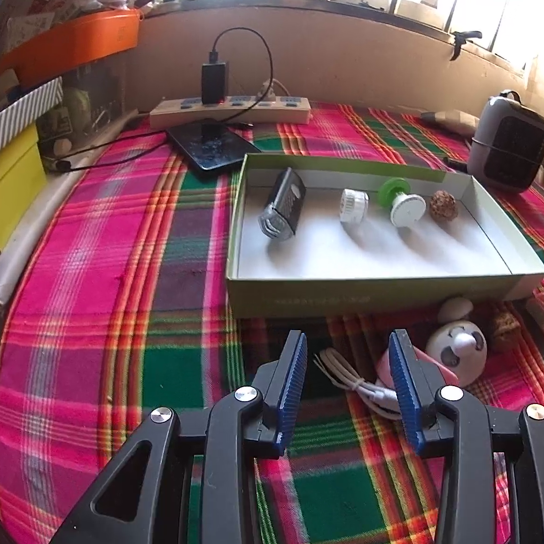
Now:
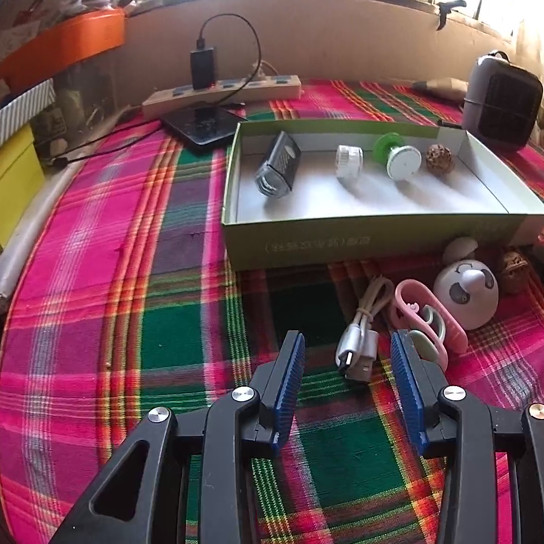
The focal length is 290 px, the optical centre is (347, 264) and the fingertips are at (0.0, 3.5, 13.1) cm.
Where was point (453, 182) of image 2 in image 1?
[454, 231]
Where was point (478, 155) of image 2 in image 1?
[482, 203]
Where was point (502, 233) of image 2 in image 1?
[497, 291]
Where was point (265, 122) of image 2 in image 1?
[272, 155]
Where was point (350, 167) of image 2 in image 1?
[354, 213]
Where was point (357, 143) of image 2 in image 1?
[363, 185]
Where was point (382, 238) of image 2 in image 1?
[381, 296]
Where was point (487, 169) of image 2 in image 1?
[489, 217]
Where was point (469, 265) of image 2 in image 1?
[462, 328]
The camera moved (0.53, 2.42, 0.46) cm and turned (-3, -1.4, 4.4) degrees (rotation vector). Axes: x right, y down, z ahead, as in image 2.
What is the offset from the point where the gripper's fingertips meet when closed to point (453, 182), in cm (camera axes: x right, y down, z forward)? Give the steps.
In image 1: (454, 231)
Lens distortion: too large to triangulate
Depth by eye: about 26.3 cm
Right of the camera: about 10.3 cm
Down from the camera: about -8.0 cm
From the fingertips = (right, down, depth) - fingertips = (10.3, -8.0, 26.3) - (0.0, 3.5, 13.1) = (10.3, -11.5, 13.2) cm
Would closing now pinch that exact spot? no
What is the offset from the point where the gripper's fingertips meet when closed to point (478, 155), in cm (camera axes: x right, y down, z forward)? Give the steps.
In image 1: (482, 203)
Lens distortion: too large to triangulate
Depth by eye: about 27.1 cm
Right of the camera: about 14.0 cm
Down from the camera: about -11.7 cm
From the fingertips = (right, down, depth) - fingertips = (14.0, -11.7, 27.1) - (0.0, 3.5, 13.1) = (14.0, -15.2, 14.0) cm
Would closing now pinch that exact spot? no
